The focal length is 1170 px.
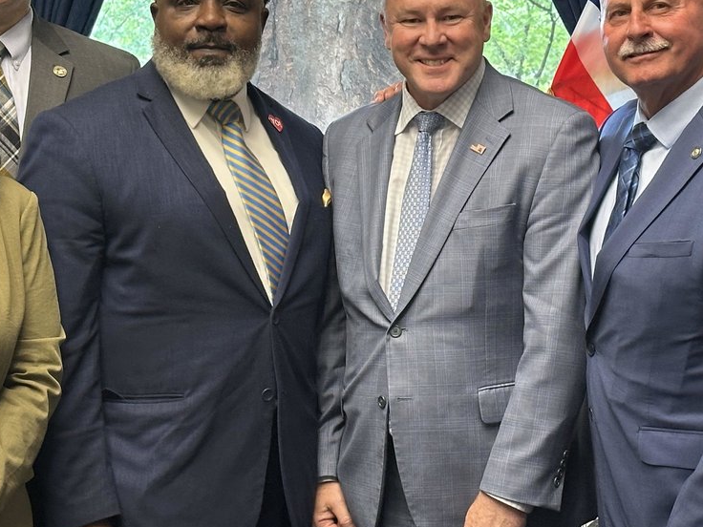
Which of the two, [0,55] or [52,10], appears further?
[52,10]

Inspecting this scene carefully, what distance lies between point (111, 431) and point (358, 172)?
76 cm

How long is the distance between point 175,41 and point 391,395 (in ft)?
2.91

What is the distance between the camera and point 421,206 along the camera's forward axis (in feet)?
7.99

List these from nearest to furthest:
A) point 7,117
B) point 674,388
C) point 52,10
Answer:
point 674,388
point 7,117
point 52,10

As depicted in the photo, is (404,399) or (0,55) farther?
(0,55)

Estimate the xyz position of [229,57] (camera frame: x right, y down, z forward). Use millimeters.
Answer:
(-263, -444, 2505)

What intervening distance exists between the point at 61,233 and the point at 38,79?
0.62 meters

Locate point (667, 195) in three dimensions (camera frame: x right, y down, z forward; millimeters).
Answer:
(598, -129, 2203)

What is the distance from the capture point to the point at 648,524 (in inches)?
87.6

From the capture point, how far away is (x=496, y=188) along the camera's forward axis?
93.3 inches

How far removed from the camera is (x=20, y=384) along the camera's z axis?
2229mm

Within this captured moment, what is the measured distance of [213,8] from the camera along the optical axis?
8.28 ft

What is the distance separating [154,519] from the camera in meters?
2.36

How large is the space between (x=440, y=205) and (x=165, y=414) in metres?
0.70

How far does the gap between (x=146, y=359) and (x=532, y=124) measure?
925 millimetres

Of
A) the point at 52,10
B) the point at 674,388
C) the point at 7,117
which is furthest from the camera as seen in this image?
the point at 52,10

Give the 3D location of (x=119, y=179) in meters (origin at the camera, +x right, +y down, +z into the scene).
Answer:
(-0.47, -0.17, 2.36)

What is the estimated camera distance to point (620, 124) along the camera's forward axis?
2509 mm

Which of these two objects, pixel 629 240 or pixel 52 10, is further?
pixel 52 10

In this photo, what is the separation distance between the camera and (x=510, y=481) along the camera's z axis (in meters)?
2.29

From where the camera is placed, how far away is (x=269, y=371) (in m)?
2.43

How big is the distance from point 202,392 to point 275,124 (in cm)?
65
